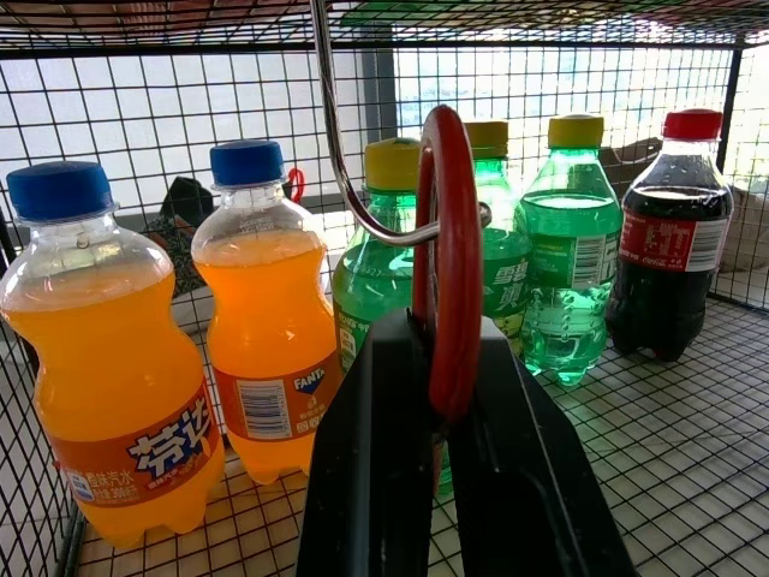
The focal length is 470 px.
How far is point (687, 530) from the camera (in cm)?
19.9
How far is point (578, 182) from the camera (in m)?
0.26
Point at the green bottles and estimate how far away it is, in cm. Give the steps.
Pixel: (541, 253)
Edge pixels: (568, 116), (568, 385)
Span in the image = 385 - 116 = 269 px
Actual span ≈ 16.2 cm
Depth = focal length · actual span / span in the image = 470 · 16.2 / 269 = 28.3 cm
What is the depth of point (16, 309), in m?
0.16
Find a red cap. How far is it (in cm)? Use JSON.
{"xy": [692, 125], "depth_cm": 28.1}
